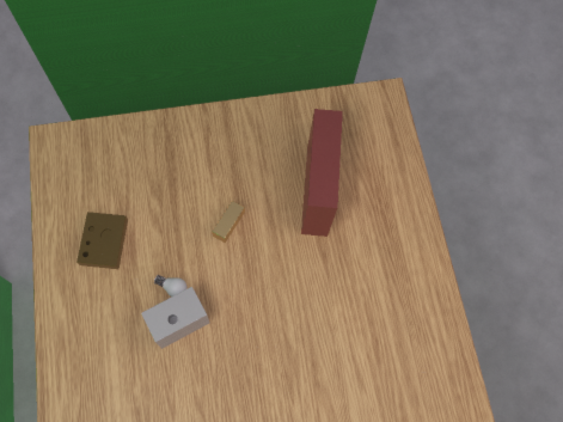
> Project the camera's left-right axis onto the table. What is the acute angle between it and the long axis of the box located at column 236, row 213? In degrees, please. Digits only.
61
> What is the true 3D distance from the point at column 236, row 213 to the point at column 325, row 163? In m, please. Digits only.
0.14
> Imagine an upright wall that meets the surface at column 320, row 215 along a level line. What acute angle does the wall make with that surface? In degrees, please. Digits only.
0
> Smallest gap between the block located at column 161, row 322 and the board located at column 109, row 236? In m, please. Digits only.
0.08
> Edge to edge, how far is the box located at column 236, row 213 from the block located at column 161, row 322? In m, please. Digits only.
0.08
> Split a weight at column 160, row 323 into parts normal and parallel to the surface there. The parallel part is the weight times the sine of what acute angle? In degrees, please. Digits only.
0
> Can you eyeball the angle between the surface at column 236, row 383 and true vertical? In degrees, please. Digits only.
90
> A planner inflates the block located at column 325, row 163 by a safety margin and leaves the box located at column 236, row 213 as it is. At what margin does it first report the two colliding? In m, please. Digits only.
0.08
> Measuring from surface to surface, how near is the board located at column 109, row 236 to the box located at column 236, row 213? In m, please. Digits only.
0.12
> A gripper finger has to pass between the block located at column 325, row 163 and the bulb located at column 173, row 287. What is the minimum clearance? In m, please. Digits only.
0.17
